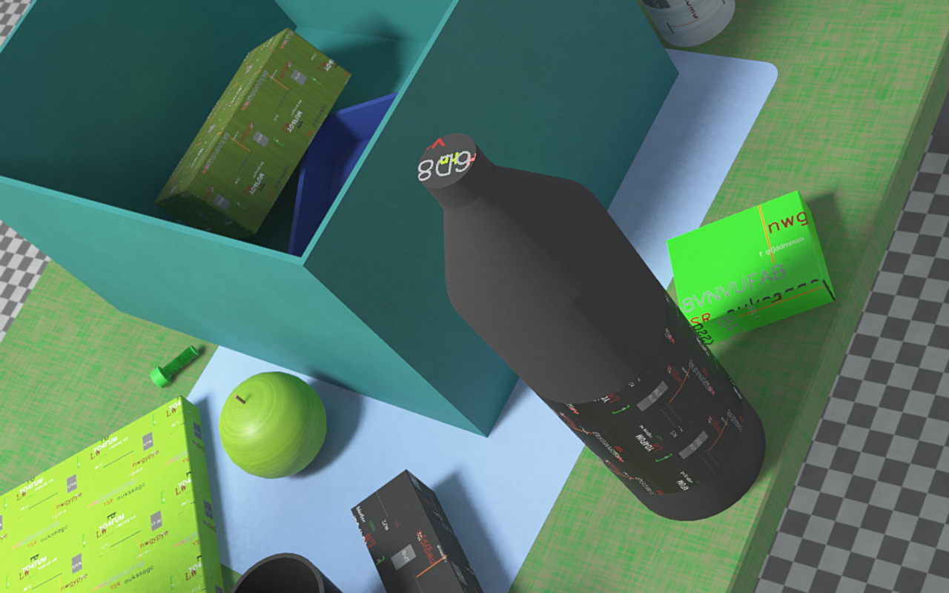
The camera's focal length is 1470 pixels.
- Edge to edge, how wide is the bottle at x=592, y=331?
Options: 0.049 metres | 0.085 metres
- 0.085 metres
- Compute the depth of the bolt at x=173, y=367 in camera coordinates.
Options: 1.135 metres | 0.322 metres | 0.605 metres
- 1.135 metres
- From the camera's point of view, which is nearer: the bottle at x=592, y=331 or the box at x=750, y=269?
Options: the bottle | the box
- the bottle
